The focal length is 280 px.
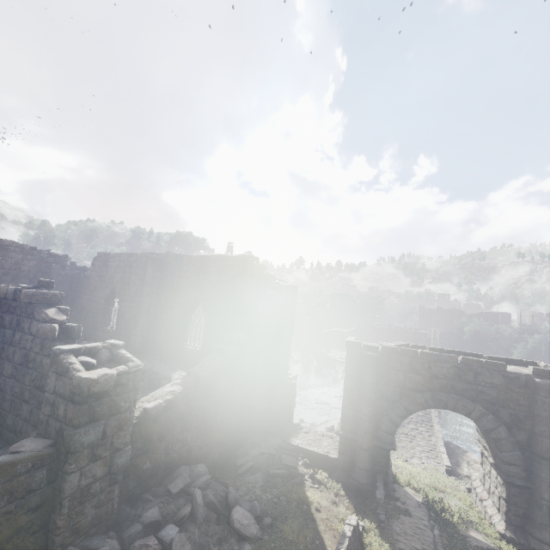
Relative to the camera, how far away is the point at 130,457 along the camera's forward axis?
6.99m

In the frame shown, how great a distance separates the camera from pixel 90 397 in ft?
18.5

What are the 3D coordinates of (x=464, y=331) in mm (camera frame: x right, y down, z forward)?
(29630, 8802, 43000)

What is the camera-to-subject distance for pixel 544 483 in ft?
29.1

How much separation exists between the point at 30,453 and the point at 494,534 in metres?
13.6

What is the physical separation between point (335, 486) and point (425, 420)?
13.8 metres

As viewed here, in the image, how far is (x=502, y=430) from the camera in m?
9.51

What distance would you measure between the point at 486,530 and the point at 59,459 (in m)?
13.1

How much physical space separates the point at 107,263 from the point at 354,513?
2216 centimetres

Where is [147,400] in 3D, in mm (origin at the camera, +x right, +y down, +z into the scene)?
(-3625, 3577, 7812)

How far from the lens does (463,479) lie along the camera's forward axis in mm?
15883

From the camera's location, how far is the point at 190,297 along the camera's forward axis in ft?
57.8

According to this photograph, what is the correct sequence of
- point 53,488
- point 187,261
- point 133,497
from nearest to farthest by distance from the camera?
point 53,488
point 133,497
point 187,261

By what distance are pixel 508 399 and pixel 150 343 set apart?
1880 centimetres

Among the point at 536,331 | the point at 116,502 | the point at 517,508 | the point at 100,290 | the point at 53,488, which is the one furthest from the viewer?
the point at 536,331

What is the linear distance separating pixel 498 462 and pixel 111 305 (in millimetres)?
24440

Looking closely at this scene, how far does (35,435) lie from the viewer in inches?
254

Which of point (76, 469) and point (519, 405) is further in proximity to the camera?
point (519, 405)

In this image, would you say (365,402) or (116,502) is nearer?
(116,502)

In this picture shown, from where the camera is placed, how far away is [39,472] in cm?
524

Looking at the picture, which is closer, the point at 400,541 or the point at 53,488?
the point at 53,488

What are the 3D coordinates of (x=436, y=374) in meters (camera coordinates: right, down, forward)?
(6.19, 3.79, 10.50)

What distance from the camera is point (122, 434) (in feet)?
20.9
